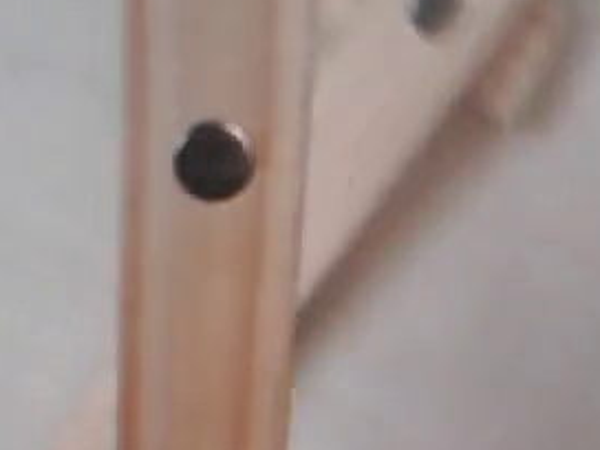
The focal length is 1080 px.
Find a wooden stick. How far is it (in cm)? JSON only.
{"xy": [219, 43], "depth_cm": 8.6}
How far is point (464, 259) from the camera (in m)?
0.166
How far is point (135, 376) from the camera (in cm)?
9.5
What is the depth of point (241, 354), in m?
0.094
